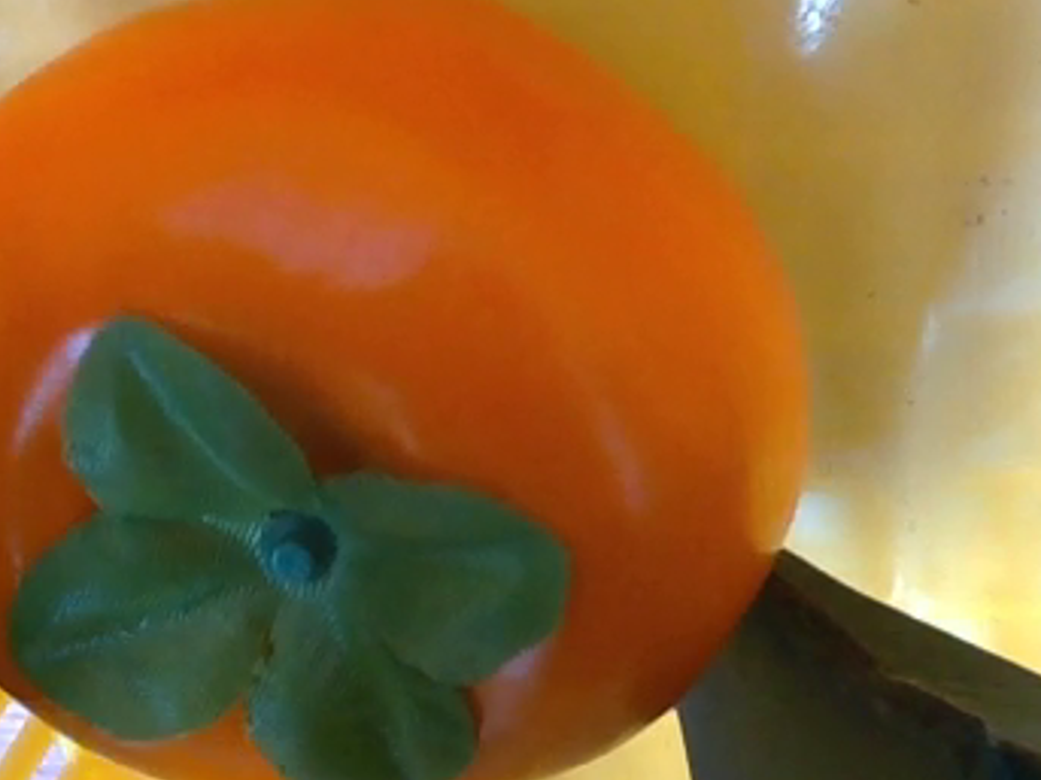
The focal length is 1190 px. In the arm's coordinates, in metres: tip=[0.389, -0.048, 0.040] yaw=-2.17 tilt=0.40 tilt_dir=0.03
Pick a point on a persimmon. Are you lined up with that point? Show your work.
Persimmon: at (323, 377)
Where the gripper would land: (322, 523)
Offset right in the picture ≈ 0.012 m
Offset up in the picture ≈ 0.046 m
Picture right, in the arm's axes = (cos(yaw), sin(yaw)) = (cos(-2.17), sin(-2.17)) = (-0.564, -0.826)
Picture up, in the arm's axes = (-sin(yaw), cos(yaw)) = (0.826, -0.564)
Move = offset right · picture right + offset up · picture up = 0.012 · (-0.564, -0.826) + 0.046 · (0.826, -0.564) = (0.031, -0.036) m
New position = tip + move = (0.389, -0.048) + (0.031, -0.036) = (0.420, -0.084) m
Length of the move = √(0.031² + (-0.036)²) = 0.048 m
Lined up (within 0.02 m)? 0.048 ≥ 0.02, so no
